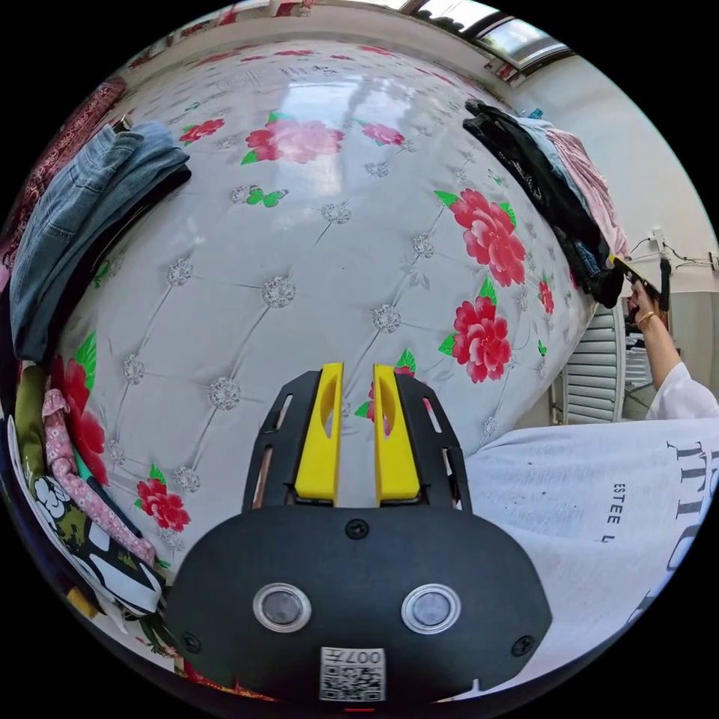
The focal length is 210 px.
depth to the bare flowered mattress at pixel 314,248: 0.178 m.
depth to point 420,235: 0.211 m.
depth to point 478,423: 0.236 m.
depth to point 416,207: 0.209 m.
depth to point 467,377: 0.230 m.
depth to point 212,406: 0.154 m.
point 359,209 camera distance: 0.190 m.
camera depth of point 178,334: 0.143 m.
